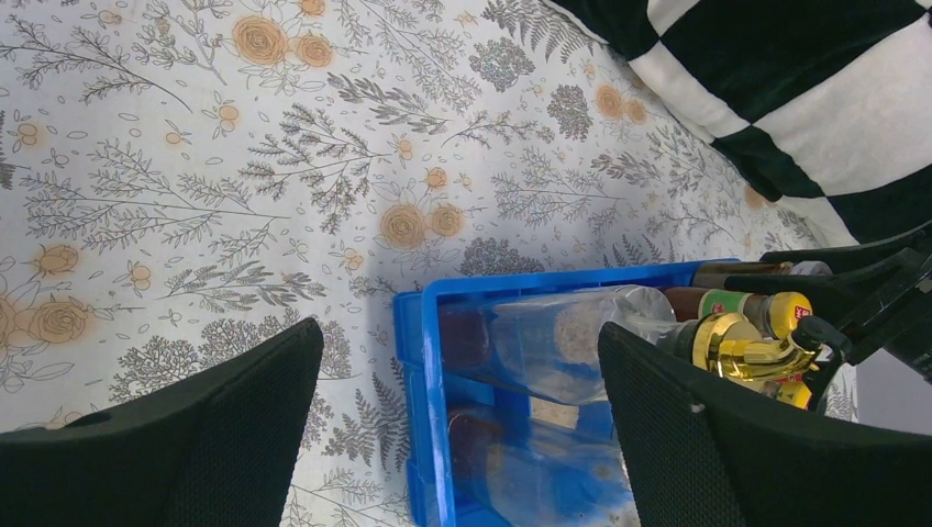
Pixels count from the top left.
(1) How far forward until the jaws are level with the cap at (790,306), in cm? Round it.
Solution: Around 10cm to go.
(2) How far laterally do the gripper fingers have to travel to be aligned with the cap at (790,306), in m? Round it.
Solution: It comes to 0.22m to the right.
